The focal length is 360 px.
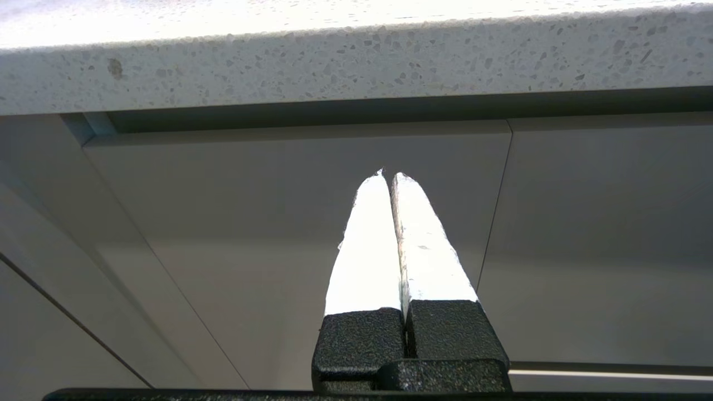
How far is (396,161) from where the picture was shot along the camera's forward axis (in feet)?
0.80

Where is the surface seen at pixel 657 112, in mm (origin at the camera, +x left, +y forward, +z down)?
(-184, 221, -57)

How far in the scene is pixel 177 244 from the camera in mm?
324

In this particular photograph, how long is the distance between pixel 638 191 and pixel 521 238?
0.09 metres

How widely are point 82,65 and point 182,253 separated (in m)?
0.18

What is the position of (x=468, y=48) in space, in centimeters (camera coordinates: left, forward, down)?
(-5.2, 17.0, -7.4)

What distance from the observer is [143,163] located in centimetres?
25.7

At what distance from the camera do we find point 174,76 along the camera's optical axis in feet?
0.65

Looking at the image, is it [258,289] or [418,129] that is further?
[258,289]

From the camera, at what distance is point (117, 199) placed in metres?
0.28

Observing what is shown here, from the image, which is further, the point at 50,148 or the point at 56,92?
the point at 50,148

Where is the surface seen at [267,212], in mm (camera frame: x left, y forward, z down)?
(72, 287, 6)

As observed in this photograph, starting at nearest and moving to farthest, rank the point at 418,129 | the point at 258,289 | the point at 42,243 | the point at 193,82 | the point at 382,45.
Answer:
the point at 382,45, the point at 193,82, the point at 418,129, the point at 42,243, the point at 258,289

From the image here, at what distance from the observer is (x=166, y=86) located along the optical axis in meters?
0.20

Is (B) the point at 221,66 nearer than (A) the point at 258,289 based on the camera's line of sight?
Yes

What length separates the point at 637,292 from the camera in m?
0.34

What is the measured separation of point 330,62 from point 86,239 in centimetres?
28.7

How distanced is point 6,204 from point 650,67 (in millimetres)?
421

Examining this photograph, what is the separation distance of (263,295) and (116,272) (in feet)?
0.48

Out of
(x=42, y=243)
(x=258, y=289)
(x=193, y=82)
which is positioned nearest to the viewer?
(x=193, y=82)

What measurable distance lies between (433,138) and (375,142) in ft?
0.12

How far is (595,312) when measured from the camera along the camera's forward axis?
37.1 centimetres

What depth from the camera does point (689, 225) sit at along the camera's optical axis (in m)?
0.27
